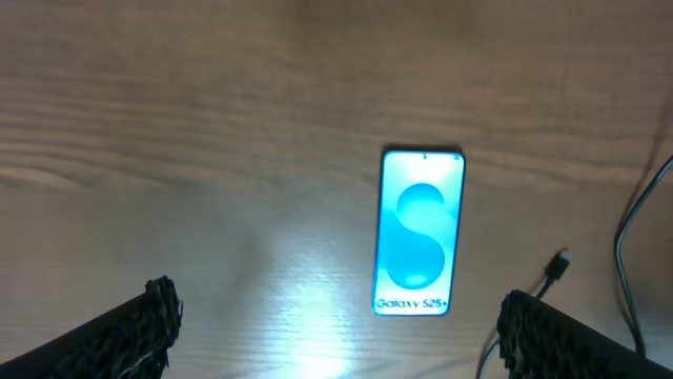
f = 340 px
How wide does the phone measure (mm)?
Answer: 74
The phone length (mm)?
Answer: 160
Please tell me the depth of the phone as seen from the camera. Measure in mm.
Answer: 301
